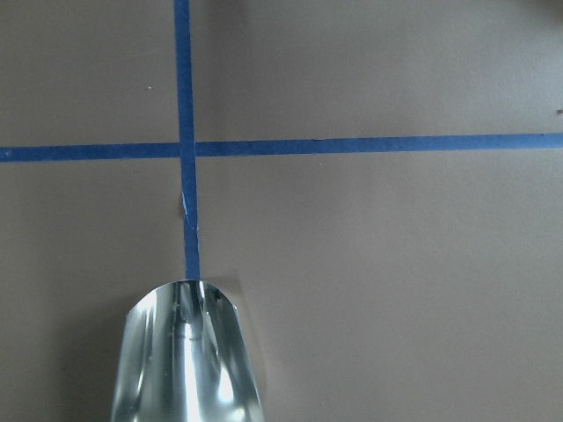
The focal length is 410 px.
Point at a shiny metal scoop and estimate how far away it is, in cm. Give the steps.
Location: (185, 371)
Edges: (121, 351), (245, 351)
Apparent span = 245 - 121 = 124 px
Actual span ~ 8.0 cm
Depth = focal length * actual span / apparent span = 410 * 8.0 / 124 = 26.5 cm
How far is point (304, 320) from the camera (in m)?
0.292
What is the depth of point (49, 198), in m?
0.276
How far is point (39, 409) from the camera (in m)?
0.289
